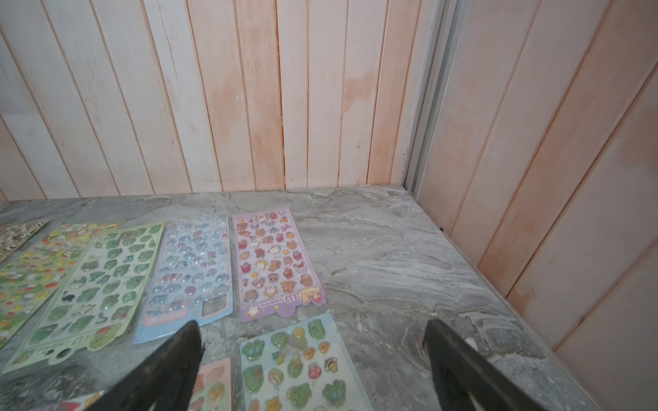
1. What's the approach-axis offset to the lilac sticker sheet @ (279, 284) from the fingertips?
The lilac sticker sheet @ (279, 284) is 15.1 centimetres ahead.
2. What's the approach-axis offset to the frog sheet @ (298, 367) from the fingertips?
The frog sheet @ (298, 367) is 6.2 centimetres ahead.
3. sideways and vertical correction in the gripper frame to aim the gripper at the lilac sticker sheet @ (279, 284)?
The alignment correction needed for the lilac sticker sheet @ (279, 284) in the gripper's own frame is 4.7 centimetres left and 12.5 centimetres down.
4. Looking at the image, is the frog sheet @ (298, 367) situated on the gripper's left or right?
Left for the frog sheet @ (298, 367).
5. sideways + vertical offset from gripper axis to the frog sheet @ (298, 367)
To line the gripper up with the frog sheet @ (298, 367) in its own frame, it should move 1.7 centimetres left and 13.0 centimetres down.
